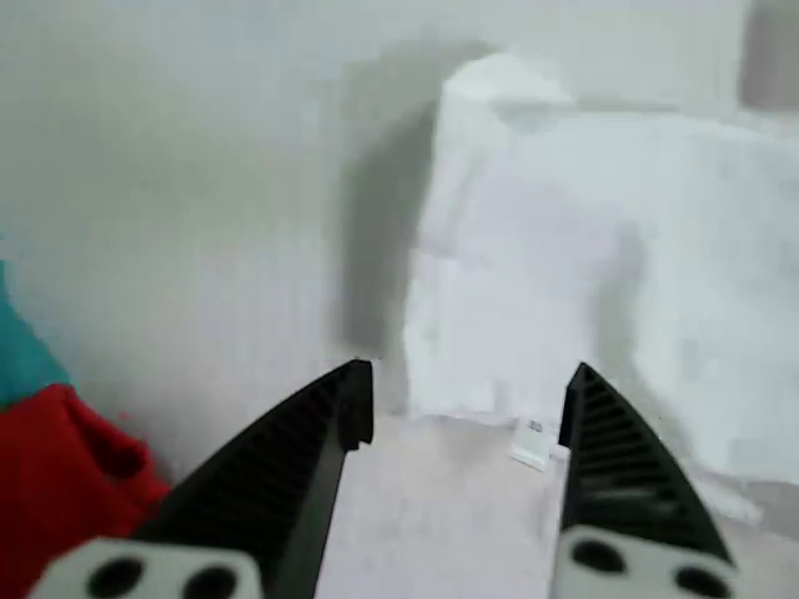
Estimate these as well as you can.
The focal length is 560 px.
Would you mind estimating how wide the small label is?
14 millimetres.
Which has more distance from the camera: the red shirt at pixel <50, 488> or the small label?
The small label.
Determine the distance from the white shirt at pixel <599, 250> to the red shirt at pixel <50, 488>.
195 millimetres.
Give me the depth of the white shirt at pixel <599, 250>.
208 millimetres.
